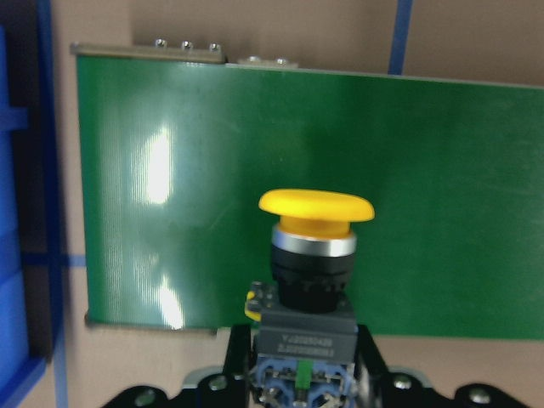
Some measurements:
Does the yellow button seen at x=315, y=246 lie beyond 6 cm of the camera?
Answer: yes
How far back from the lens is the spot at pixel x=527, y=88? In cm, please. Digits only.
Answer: 20.6
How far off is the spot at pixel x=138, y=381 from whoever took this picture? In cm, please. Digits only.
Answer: 30.6
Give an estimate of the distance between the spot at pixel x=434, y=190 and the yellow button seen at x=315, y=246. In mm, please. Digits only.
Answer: 111
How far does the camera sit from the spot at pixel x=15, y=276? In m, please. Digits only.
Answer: 0.274
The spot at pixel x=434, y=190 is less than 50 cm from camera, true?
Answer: yes
